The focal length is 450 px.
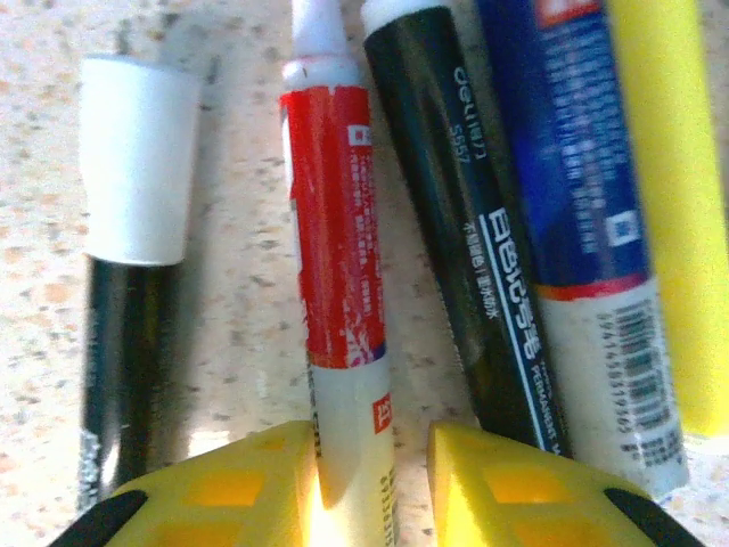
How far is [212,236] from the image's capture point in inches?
3.35

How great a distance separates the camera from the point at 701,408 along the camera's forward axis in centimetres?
7.7

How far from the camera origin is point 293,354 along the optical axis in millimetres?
90

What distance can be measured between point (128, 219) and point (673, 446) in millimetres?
99

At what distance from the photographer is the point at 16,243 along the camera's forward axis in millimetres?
85

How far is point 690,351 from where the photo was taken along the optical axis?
75mm

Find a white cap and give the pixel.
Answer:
(137,160)

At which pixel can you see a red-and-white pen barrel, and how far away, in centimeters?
(336,252), 7.1 centimeters

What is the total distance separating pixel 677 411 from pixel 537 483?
2.8 cm

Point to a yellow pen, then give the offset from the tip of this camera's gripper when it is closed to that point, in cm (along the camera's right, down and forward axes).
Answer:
(671, 205), offset (4.7, -4.6, -2.3)

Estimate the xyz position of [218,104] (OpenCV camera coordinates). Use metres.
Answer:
(-0.027, -0.031, 0.080)

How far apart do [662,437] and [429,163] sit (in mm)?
60

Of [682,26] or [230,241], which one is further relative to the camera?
[230,241]

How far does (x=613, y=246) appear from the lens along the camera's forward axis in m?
0.07

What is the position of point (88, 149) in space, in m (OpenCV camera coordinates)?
(-0.044, -0.020, 0.069)

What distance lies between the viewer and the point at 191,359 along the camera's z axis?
9.0 cm

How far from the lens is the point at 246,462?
72mm

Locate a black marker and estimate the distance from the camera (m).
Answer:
(456,228), 0.071 m

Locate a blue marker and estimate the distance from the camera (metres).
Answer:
[570,148], 0.065 metres

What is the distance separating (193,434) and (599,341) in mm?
81

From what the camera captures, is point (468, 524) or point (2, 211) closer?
point (468, 524)
